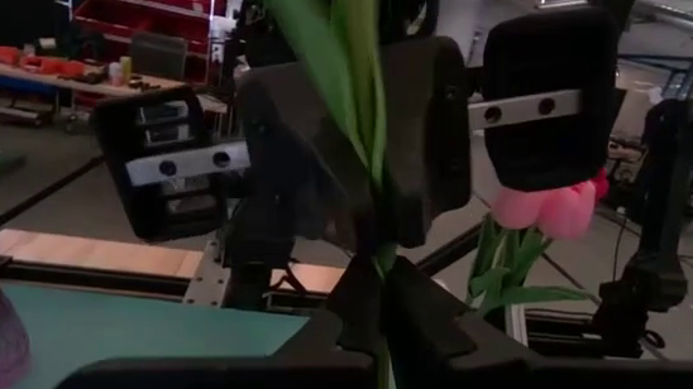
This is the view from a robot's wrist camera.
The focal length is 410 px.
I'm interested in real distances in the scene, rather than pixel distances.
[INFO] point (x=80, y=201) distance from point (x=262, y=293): 2.70 m.
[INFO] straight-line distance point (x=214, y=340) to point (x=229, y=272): 0.15 m.
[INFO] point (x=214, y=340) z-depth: 0.50 m.
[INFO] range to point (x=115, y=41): 3.26 m.
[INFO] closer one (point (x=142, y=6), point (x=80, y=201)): Point (x=80, y=201).
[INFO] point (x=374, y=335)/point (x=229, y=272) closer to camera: Point (x=374, y=335).
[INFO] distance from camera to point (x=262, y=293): 0.56 m.
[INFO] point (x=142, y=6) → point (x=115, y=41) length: 0.44 m.
